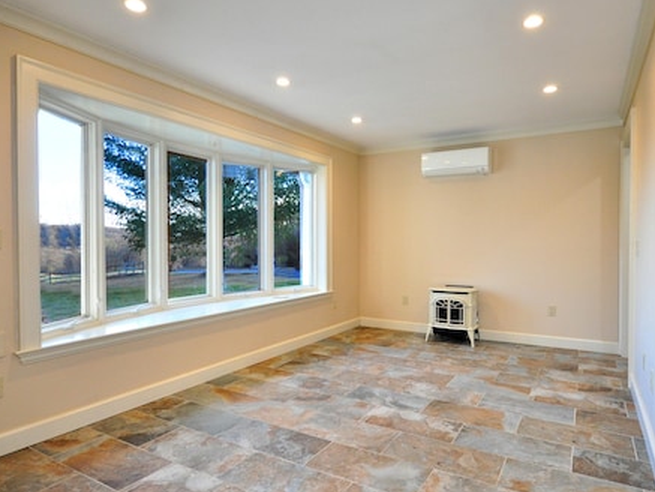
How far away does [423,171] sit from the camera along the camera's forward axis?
4.92 m

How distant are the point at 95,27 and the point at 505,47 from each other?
2.58 m

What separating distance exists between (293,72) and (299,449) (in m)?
2.62

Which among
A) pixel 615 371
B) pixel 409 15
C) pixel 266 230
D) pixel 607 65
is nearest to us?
pixel 409 15

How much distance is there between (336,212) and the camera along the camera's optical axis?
205 inches

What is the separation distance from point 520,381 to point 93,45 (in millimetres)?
4025

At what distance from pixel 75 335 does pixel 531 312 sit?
171 inches

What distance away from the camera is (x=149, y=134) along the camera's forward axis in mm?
3620

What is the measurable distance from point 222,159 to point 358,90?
162 centimetres

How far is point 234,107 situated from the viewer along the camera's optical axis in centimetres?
377

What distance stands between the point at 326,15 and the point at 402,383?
276 centimetres

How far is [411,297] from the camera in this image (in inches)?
210

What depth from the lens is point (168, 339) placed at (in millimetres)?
3250

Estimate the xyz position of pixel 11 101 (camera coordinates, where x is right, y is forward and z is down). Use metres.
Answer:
(-1.76, 2.39, -0.81)

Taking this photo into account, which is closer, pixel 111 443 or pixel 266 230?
pixel 111 443

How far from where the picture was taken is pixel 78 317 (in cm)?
313

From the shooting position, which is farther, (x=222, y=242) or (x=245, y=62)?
(x=222, y=242)

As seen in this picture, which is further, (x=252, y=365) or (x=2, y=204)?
(x=252, y=365)

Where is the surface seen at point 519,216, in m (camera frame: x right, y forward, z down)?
(2.23, 4.54, -0.34)

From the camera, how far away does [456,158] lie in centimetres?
467

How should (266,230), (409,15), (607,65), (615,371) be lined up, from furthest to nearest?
(266,230), (615,371), (607,65), (409,15)

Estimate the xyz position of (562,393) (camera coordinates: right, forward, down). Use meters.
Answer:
(1.83, 3.03, 1.14)

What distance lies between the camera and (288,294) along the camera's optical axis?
4.83 m
